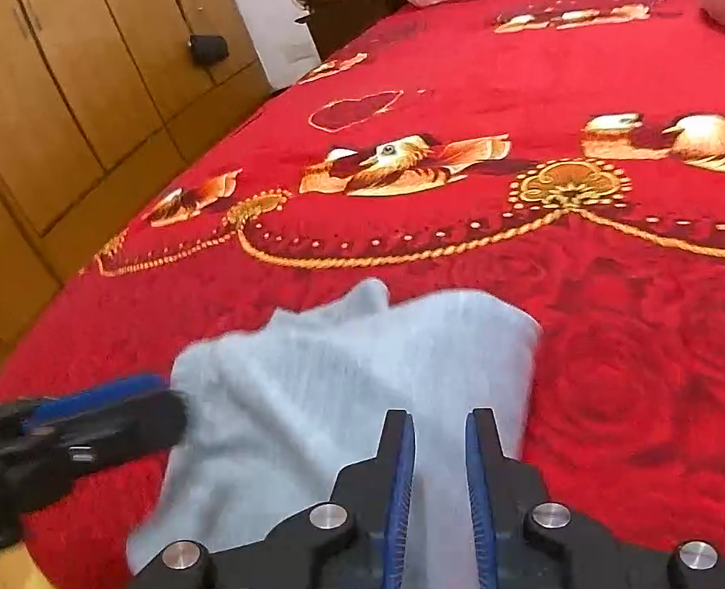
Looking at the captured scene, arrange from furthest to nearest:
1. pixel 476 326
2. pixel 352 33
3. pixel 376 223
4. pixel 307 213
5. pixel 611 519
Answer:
pixel 352 33 → pixel 307 213 → pixel 376 223 → pixel 476 326 → pixel 611 519

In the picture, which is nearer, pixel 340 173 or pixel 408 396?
pixel 408 396

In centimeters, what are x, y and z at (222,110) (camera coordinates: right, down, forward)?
(-74.4, -93.1, 226.6)

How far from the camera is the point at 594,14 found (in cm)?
69.4

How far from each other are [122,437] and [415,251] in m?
0.220

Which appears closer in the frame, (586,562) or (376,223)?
(586,562)

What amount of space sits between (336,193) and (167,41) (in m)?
2.075

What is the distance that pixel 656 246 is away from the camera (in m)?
0.225

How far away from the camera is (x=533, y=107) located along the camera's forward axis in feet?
1.364

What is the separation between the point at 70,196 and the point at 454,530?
1.952m

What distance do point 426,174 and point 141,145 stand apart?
6.223 ft

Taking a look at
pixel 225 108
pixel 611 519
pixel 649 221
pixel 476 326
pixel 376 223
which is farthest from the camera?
pixel 225 108

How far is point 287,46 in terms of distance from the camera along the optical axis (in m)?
2.376

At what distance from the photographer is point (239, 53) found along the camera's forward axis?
7.597ft

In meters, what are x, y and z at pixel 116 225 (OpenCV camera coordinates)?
(-1.035, -0.282, 1.799)

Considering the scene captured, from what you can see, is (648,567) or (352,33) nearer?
(648,567)

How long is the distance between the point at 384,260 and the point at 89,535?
26.5 centimetres

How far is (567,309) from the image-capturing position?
8.66 inches

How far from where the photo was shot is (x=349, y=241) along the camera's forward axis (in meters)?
0.344

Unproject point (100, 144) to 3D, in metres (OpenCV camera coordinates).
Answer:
(-1.106, -0.606, 1.702)

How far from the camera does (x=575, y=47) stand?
550mm

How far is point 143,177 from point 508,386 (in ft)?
6.818

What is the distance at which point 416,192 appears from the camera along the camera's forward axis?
1.204 feet
